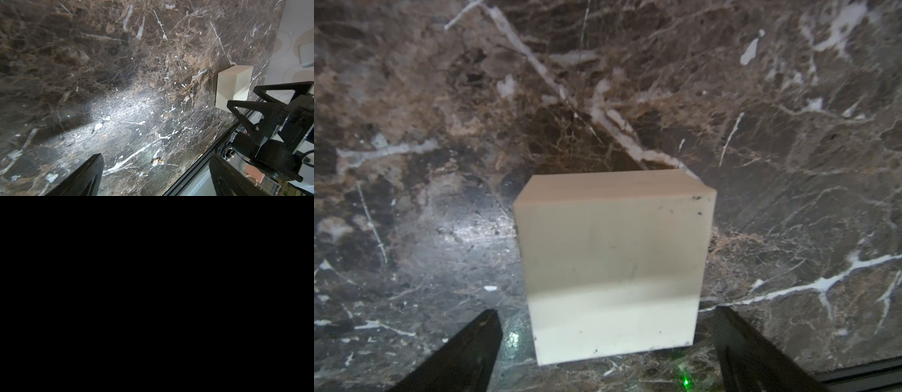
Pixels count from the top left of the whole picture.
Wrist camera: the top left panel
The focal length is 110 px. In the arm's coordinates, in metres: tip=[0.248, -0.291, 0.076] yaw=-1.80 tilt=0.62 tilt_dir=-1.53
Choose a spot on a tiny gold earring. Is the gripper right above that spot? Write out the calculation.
Tiny gold earring: pixel (158, 161)
Where the gripper would land: (127, 125)
Gap right in the image ~ 0.051 m
Gap up in the image ~ -0.089 m
Image right, in the arm's axes = (cos(yaw), sin(yaw)) = (cos(-1.80), sin(-1.80)) = (-0.227, -0.974)
Image up, in the arm's axes = (-sin(yaw), cos(yaw)) = (0.974, -0.227)
Move = gap right * image right + gap up * image up = 0.051 * (-0.227, -0.974) + (-0.089) * (0.974, -0.227) = (-0.098, -0.029) m
Goal = tip + move = (0.248, -0.291) + (-0.098, -0.029) = (0.150, -0.320) m
Distance to move = sqrt((-0.098)**2 + (-0.029)**2) = 0.102 m
Lined up (within 0.02 m)? 0.102 >= 0.02, so no
